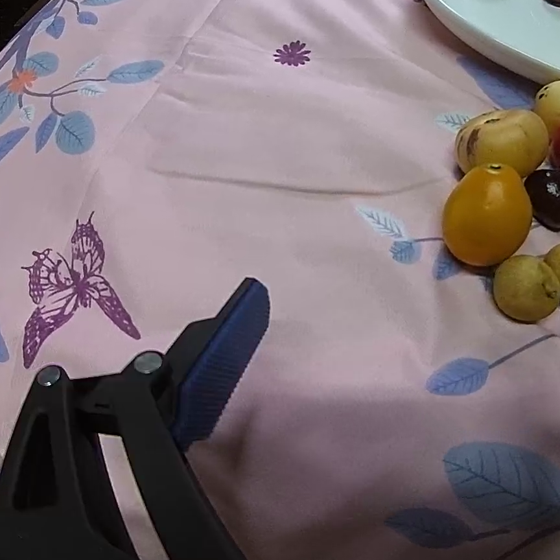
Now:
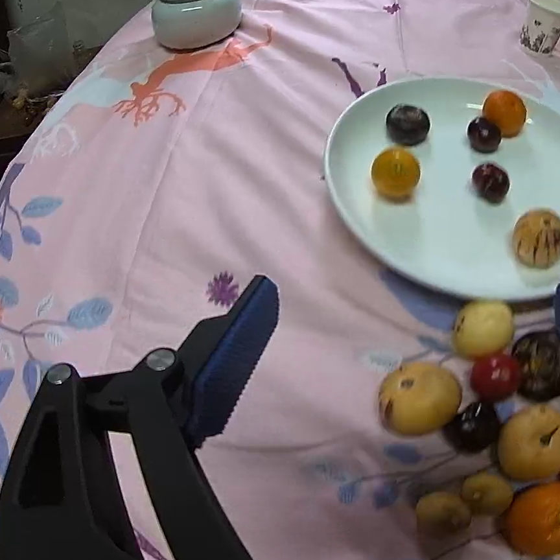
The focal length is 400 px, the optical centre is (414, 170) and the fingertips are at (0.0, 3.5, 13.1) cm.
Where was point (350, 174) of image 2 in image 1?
out of view
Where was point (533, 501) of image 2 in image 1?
out of view
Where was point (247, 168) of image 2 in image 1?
out of view
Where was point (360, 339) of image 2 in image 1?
[437, 101]
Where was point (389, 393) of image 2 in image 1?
[472, 127]
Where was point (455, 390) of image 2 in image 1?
[545, 134]
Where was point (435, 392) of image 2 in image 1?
[527, 127]
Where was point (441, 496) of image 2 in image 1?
[529, 253]
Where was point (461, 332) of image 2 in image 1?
[545, 98]
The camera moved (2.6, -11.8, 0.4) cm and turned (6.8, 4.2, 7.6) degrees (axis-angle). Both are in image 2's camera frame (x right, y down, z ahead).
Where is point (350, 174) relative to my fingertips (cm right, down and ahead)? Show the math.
Match in image 1: out of view, so can't triangulate
Depth by eye: about 31.5 cm
Right of the camera = (x - centre x) * depth / focal length = (350 - 414) * 31.5 / 400 = -5.0 cm
Down from the camera = (y - centre y) * depth / focal length = (174 - 170) * 31.5 / 400 = 0.3 cm
From the fingertips = (right, down, depth) - fingertips = (-5.0, 0.3, 31.5) - (0.0, 3.5, 13.1) = (-5.0, -3.2, 18.4) cm
Would the fingertips close on that exact spot? no
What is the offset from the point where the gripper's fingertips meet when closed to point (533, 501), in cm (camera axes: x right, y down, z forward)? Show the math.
Match in image 1: out of view, so can't triangulate
Depth by eye: about 14.3 cm
Right of the camera: about 6.0 cm
Down from the camera: about 16.7 cm
From the fingertips = (right, down, depth) - fingertips = (6.0, 16.7, 14.3) - (0.0, 3.5, 13.1) = (6.0, 13.2, 1.2) cm
Would the fingertips close on that exact spot? no
